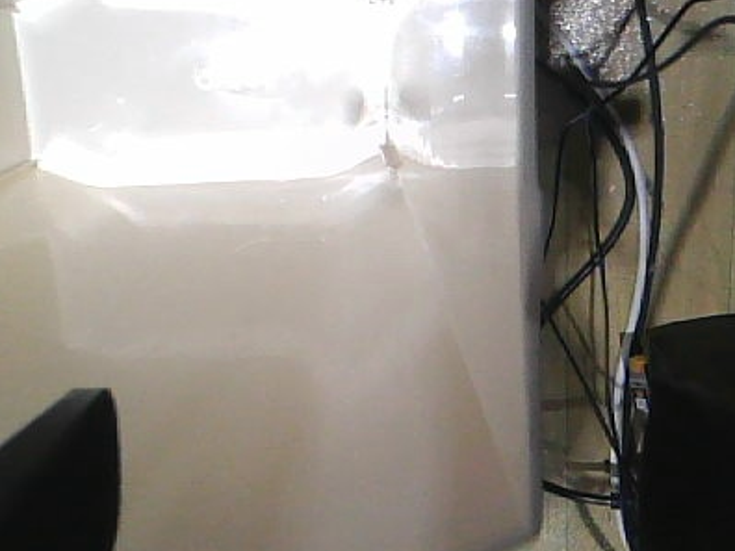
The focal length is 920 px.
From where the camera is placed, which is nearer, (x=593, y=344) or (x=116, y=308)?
(x=116, y=308)

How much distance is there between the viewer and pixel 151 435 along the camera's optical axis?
332 mm

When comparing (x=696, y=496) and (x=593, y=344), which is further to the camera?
(x=593, y=344)

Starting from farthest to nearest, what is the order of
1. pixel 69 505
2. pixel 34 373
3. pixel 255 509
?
pixel 34 373 > pixel 255 509 > pixel 69 505

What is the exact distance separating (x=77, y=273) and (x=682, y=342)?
443 mm

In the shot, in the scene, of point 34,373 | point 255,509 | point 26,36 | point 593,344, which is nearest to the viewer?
point 255,509

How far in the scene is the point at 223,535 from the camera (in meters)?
0.272

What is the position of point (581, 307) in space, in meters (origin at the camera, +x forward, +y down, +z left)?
(0.729, 0.025, -0.172)

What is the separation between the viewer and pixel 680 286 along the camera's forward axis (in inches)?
28.37

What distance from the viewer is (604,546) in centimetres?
79.4

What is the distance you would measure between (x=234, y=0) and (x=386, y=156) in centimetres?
14.9

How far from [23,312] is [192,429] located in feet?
0.420

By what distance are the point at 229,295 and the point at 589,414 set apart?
411 mm

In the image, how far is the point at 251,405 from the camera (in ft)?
1.165

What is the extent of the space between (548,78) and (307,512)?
0.483 m

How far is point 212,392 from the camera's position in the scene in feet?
1.202

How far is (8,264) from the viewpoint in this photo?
0.467 m

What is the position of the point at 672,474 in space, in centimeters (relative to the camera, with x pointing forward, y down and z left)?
(10.8, 2.3, -3.6)

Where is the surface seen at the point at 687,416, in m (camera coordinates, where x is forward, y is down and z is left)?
(0.106, 0.016, -0.037)

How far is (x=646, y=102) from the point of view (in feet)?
2.212

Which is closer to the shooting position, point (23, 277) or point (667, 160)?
point (23, 277)

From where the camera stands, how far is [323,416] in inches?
13.38

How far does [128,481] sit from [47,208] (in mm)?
297
